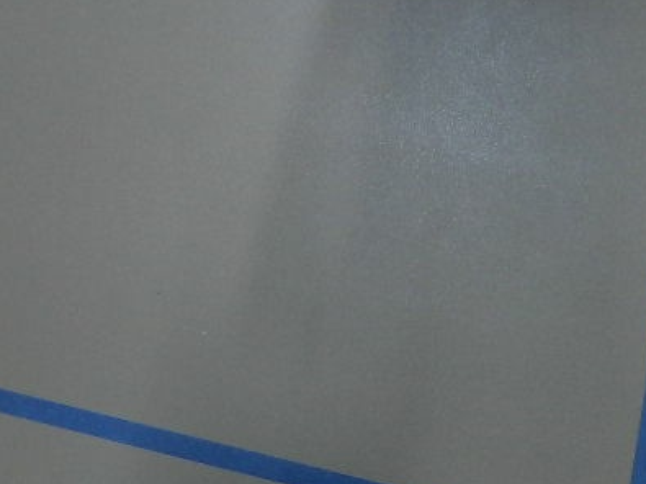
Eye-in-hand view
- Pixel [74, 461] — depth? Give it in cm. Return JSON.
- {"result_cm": 32.9}
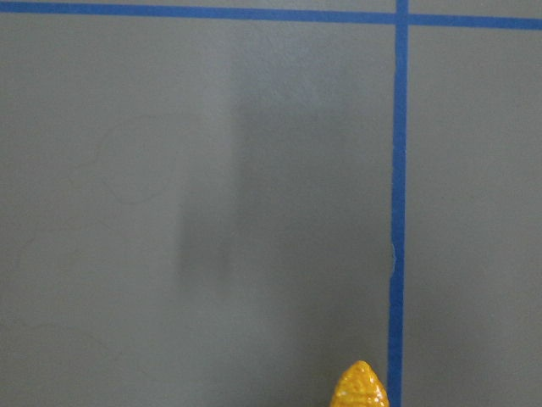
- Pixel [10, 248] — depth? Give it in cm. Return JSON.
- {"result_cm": 29.3}
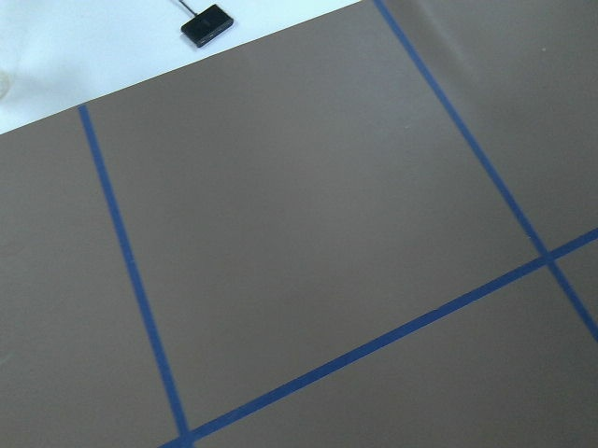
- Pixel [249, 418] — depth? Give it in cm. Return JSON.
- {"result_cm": 41.1}
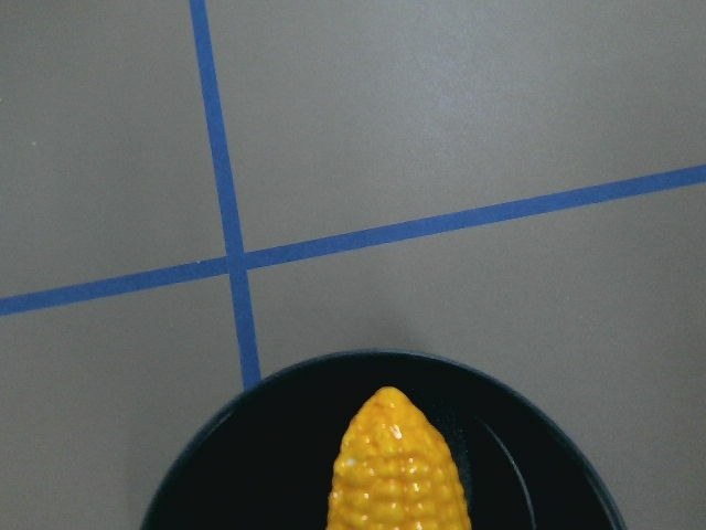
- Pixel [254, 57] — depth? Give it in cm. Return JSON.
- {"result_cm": 29.4}
